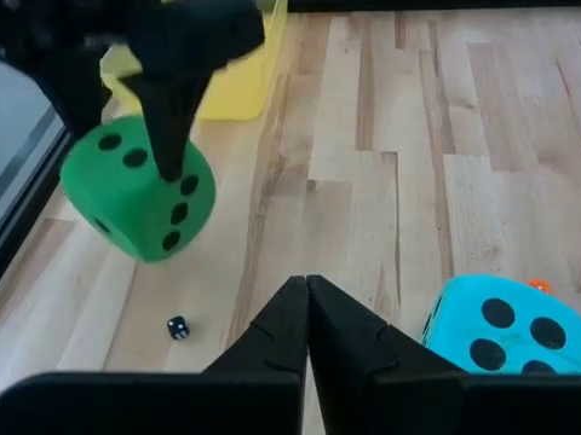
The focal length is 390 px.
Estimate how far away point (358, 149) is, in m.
0.407
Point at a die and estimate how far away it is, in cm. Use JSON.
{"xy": [502, 330], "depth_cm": 21.1}
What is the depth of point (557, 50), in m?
0.464
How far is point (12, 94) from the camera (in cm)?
217.9
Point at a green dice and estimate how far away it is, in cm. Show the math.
Position in the image: (148, 212)
Edges: (90, 133), (193, 236)
Span in the image = √((193 − 90)² + (236 − 133)²) = 146 px
Actual span ≈ 10.1 cm
Distance = focal length × actual span / span in the image = 390 × 10.1 / 146 = 27.0 cm
